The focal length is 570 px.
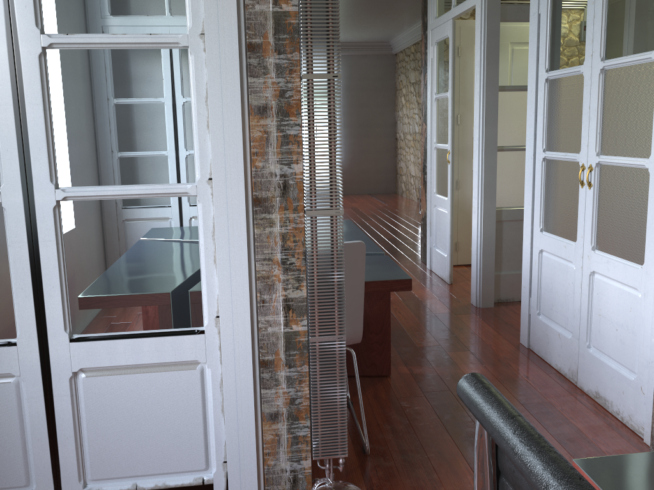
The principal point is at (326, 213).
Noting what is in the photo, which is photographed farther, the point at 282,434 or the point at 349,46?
the point at 349,46

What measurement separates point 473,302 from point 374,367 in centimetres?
146

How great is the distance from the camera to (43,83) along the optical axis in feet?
5.23

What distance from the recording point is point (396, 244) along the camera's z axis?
6.55 metres

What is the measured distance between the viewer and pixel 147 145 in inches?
65.4

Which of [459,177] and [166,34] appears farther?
[459,177]

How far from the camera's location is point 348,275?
7.05 ft

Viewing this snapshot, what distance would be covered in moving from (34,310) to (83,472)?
21.6 inches

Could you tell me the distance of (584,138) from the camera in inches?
108

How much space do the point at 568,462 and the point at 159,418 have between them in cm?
152

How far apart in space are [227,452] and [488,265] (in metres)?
2.81

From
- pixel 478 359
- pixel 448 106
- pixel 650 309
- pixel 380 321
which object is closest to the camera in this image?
pixel 650 309

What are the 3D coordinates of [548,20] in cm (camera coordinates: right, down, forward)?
(120, -104, 305)

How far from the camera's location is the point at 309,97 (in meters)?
1.64

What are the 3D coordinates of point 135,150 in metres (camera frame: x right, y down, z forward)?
(-0.56, -0.19, 1.66)

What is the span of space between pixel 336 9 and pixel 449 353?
236cm

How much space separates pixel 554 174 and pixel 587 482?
2.79 m

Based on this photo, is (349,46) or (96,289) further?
(349,46)

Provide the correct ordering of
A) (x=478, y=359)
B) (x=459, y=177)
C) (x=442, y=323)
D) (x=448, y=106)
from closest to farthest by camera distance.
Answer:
(x=478, y=359), (x=442, y=323), (x=448, y=106), (x=459, y=177)

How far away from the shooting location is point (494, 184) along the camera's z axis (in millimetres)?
4059

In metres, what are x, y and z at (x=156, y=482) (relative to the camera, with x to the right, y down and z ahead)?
(-0.54, 0.86, 1.81)

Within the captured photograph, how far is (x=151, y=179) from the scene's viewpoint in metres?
1.68

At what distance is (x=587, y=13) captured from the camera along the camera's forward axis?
105 inches
